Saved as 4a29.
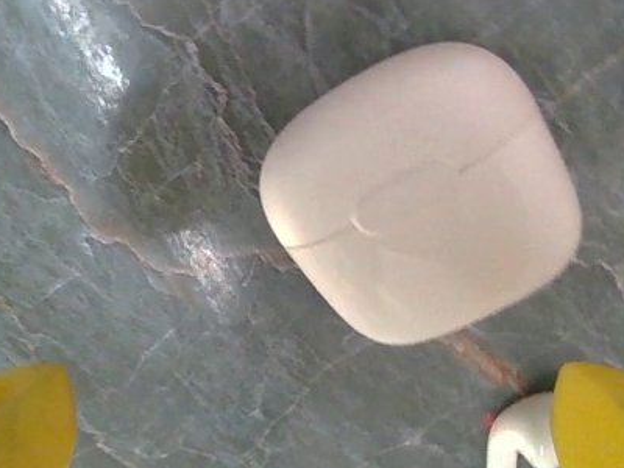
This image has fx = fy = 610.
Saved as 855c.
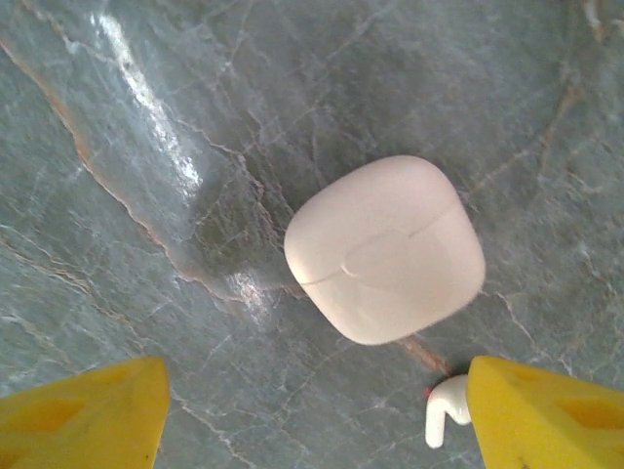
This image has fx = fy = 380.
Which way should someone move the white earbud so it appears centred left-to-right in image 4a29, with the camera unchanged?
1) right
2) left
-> 2) left
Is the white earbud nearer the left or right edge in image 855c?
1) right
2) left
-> 1) right
